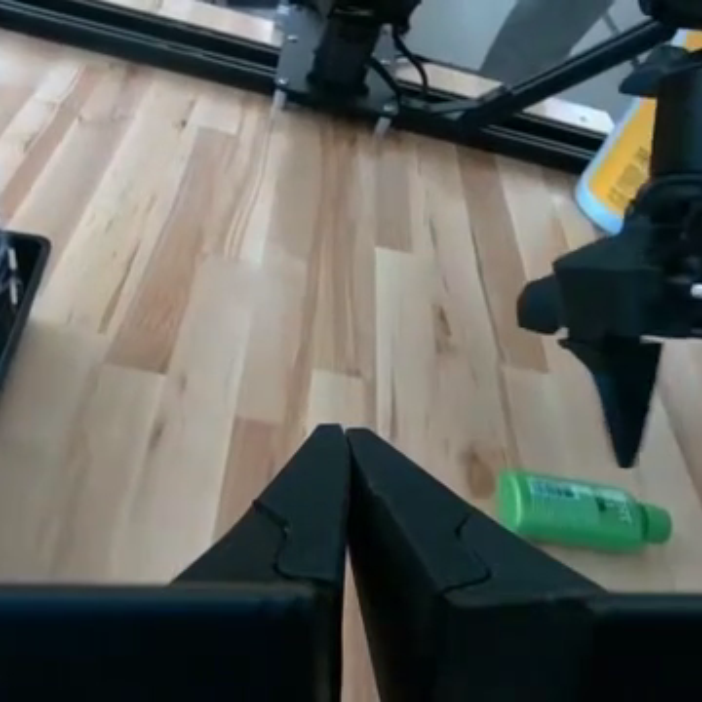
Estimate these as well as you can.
How long is it, the tube (centimetres)? 10.7
Can you tell whether the tube is broader than 2 centimeters? Reply YES or NO. YES
